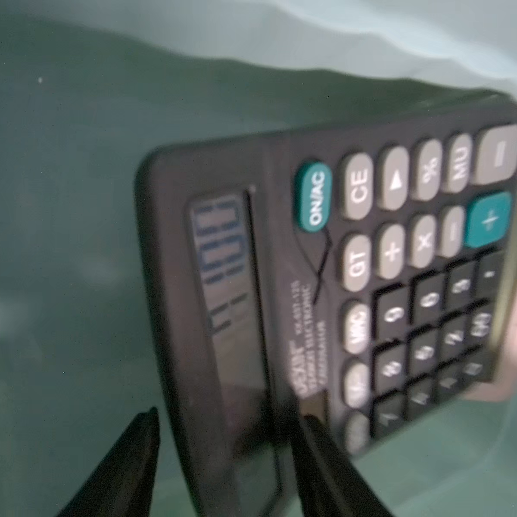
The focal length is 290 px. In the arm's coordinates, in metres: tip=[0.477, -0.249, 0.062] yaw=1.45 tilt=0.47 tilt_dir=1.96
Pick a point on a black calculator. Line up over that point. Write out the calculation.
Black calculator: at (322, 241)
Going straight down, the gripper lands at: (225, 427)
Offset right in the picture: about 0.026 m
Offset up in the picture: about 0.058 m
Picture right, in the arm's axes = (cos(yaw), sin(yaw)) = (cos(1.45), sin(1.45)) = (0.121, 0.993)
Picture up, in the arm's axes = (-sin(yaw), cos(yaw)) = (-0.993, 0.121)
Move = offset right * picture right + offset up * picture up = 0.026 * (0.121, 0.993) + 0.058 * (-0.993, 0.121) = (-0.054, 0.033) m
New position = tip + move = (0.477, -0.249) + (-0.054, 0.033) = (0.423, -0.216) m
Length of the move = sqrt((-0.054)^2 + 0.033^2) = 0.063 m
Lined up to begin with (within 0.02 m)? 0.063 >= 0.02, so no
